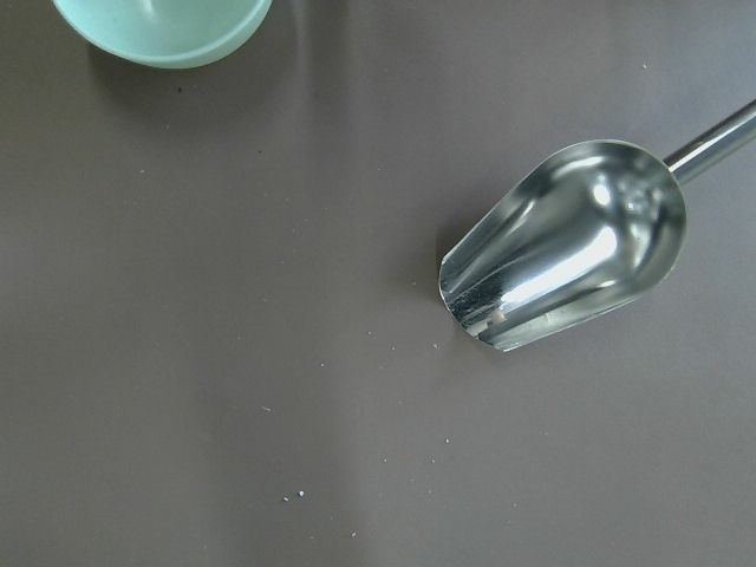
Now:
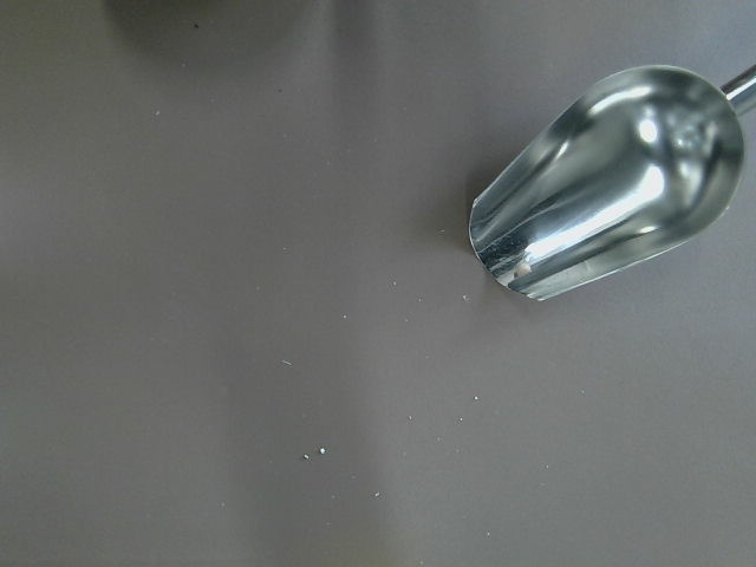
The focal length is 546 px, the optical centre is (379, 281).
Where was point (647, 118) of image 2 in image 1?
[601, 184]
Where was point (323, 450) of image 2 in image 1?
[302, 493]
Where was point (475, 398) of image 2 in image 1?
[446, 441]
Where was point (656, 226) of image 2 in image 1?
[611, 281]
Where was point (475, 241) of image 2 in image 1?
[447, 293]
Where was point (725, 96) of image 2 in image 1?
[668, 168]
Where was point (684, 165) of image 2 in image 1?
[634, 227]
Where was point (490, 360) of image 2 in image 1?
[460, 405]
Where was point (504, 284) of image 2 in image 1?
[474, 334]
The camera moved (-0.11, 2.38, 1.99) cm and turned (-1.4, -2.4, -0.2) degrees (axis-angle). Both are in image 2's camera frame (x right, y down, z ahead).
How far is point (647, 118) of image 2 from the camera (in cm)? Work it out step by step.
Same point in image 1: (601, 184)
Lens distortion: small
Without the rotation = (601, 184) rotated by (1.4, 2.4, 0.2) degrees = (630, 169)
Disparity in y = 169 - 118 = 51 px
Pixels from centre = 169 - 281 = -112 px
Depth = (focal length · move down - pixels from centre · move ahead) / disparity = (546 · 2.38 - (-112) · 1.99) / 51 = (1299.48 - (-222.88)) / 51 = 1522.36 / 51 = 29.9 cm
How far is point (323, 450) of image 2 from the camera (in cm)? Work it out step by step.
Same point in image 1: (302, 493)
Lens distortion: small
Without the rotation = (302, 493) rotated by (1.4, 2.4, 0.2) degrees = (325, 477)
Disparity in y = 477 - 450 = 27 px
Pixels from centre = 477 - 281 = 196 px
Depth = (focal length · move down - pixels from centre · move ahead) / disparity = (546 · 2.38 - 196 · 1.99) / 27 = (1299.48 - 390.04) / 27 = 909.44 / 27 = 33.7 cm
